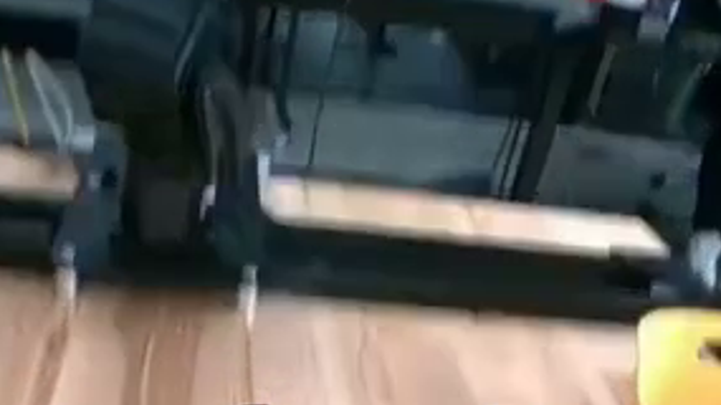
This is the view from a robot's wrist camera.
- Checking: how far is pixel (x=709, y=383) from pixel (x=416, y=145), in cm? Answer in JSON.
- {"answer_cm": 298.3}
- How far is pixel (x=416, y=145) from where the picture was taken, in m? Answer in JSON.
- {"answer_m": 3.393}
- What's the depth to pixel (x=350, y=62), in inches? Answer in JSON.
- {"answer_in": 148.8}
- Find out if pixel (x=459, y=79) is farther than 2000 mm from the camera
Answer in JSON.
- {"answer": true}
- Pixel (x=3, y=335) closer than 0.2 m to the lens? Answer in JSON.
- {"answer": false}
